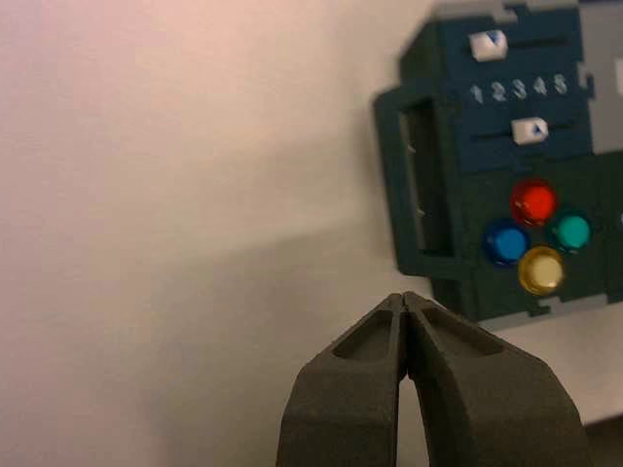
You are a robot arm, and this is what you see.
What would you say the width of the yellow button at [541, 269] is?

1.2 in

